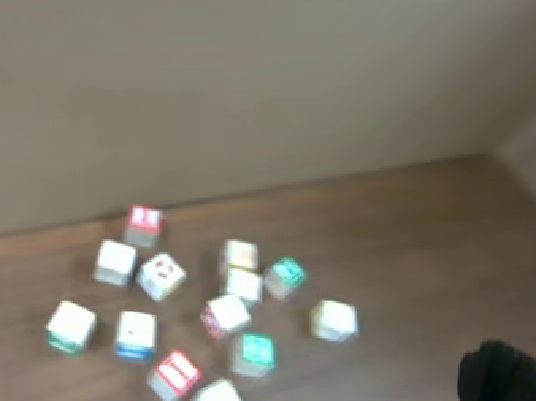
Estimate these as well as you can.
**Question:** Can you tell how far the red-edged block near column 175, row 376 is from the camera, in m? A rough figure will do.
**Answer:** It's about 0.45 meters away.

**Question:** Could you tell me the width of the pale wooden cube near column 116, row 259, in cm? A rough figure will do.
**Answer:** Looks like 4 centimeters.

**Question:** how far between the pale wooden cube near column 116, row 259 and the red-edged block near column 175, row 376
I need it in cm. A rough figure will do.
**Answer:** Roughly 13 centimeters in a straight line.

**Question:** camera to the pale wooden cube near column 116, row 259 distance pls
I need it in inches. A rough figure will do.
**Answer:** That's 20 inches.

